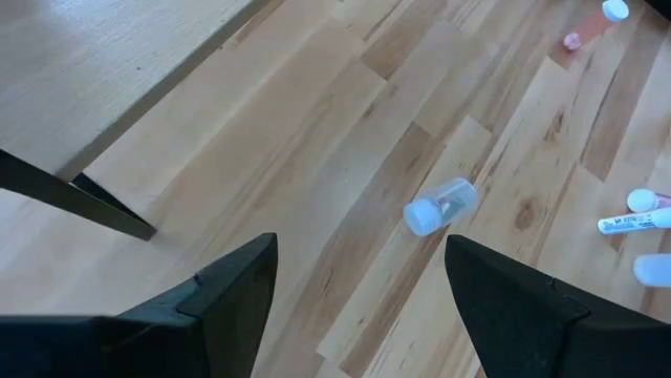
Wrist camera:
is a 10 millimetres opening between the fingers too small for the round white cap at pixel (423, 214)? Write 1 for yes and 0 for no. 1
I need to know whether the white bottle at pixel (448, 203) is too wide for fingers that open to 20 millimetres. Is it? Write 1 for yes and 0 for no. 1
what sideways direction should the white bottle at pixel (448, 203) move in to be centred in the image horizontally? left
